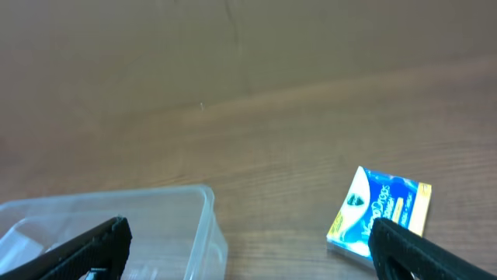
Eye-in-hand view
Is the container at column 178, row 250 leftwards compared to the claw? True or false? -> True.
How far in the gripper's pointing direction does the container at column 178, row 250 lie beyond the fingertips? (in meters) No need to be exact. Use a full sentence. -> Looking down the gripper's axis, the fingertips are behind the container at column 178, row 250 by 0.17 meters.
